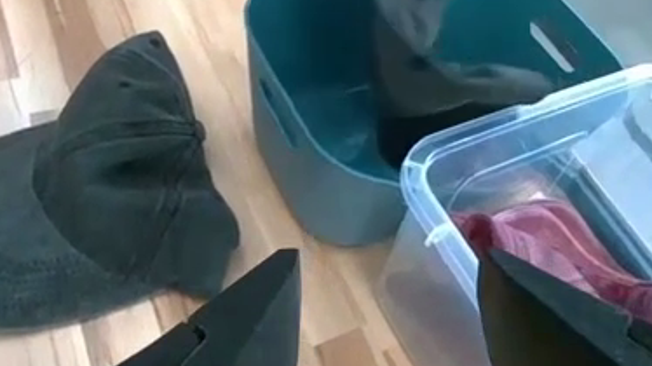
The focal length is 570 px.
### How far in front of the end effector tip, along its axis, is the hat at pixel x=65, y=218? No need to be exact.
219 millimetres

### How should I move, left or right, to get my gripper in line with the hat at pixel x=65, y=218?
left

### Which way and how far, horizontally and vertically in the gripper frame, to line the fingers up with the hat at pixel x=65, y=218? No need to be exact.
left 184 millimetres / down 92 millimetres

